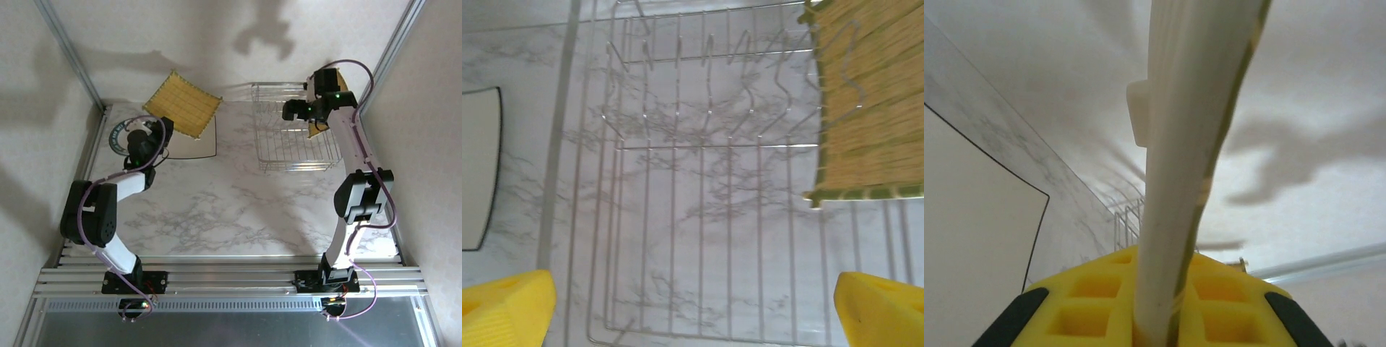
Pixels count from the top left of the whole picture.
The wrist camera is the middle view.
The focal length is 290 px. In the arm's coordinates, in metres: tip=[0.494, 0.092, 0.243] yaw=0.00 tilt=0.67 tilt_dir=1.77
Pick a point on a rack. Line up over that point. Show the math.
Rack: at (700, 146)
Spot straight below the gripper: (728, 255)
Error right in the image ≈ -0.029 m
Error up in the image ≈ 0.123 m
Image right, in the arm's axes = (cos(yaw), sin(yaw)) = (cos(0.00), sin(0.00)) = (1.000, 0.000)
Image up, in the arm's axes = (-sin(yaw), cos(yaw)) = (0.000, 1.000)
Move = error right * image right + error up * image up = -0.029 * (1.000, 0.000) + 0.123 * (0.000, 1.000) = (-0.029, 0.123) m
New position = tip + move = (0.494, 0.092) + (-0.029, 0.123) = (0.465, 0.215) m
Distance to move = sqrt((-0.029)^2 + 0.123^2) = 0.126 m
Lined up already (within 0.02 m)? 0.126 >= 0.02, so no
